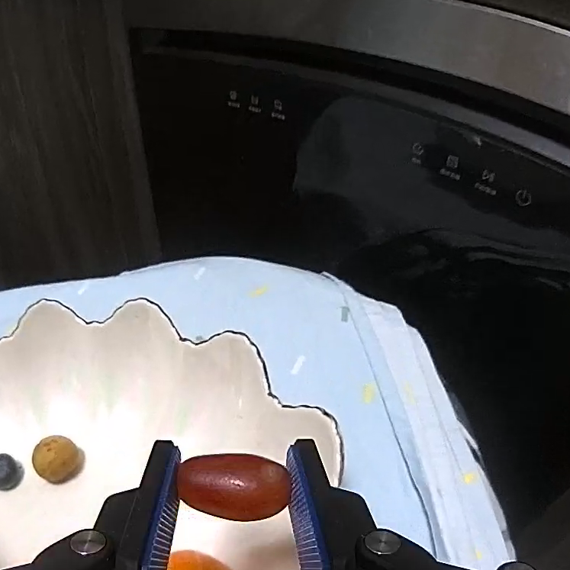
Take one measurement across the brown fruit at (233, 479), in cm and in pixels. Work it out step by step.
Physical size ≈ 1.7 cm
Edge pixels: (233, 453), (233, 520)
Size in the image = 520 - 453 = 67 px
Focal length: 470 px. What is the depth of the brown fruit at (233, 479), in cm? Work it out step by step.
Depth = focal length · physical size / size in the image = 470 · 1.7 / 67 = 11.9 cm
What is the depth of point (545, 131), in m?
0.226
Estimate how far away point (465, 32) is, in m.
0.220
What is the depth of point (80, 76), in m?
0.494
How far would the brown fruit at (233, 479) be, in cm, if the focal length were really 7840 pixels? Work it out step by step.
Depth = focal length · physical size / size in the image = 7840 · 1.7 / 67 = 198.9 cm
